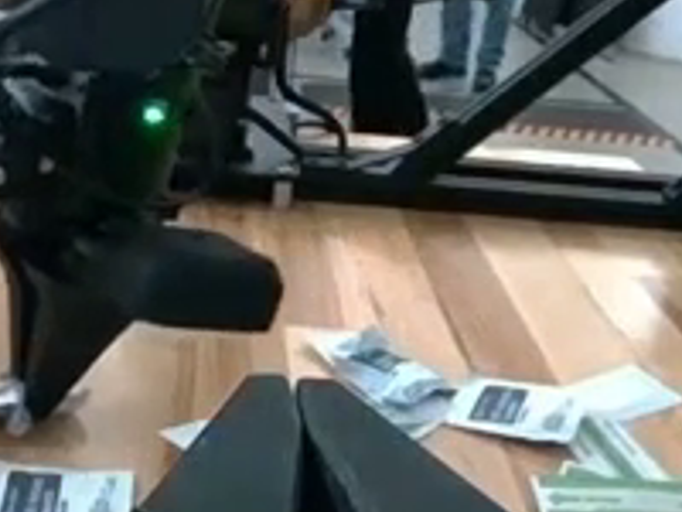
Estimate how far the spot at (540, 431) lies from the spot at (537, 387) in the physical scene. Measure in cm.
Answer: Roughly 4.4 centimetres.
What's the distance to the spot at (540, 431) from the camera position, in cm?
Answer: I'd say 49.3 centimetres.
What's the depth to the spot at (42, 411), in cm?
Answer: Roughly 44.8 centimetres.
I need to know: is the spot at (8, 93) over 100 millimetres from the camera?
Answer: Yes.
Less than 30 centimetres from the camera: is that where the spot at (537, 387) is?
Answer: No.
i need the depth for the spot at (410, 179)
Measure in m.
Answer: Maybe 0.767 metres.
